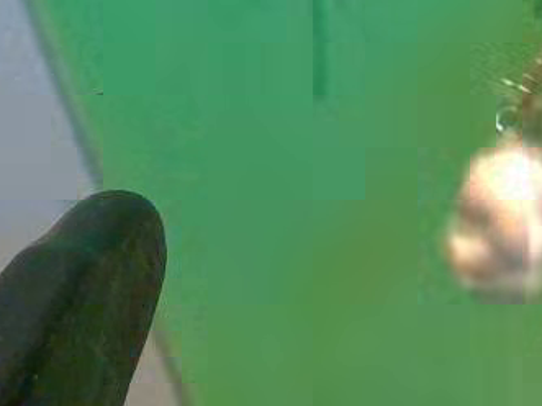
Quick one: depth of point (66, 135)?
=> 9.7 inches
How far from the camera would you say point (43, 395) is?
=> 2.5 inches
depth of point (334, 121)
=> 9.1 inches
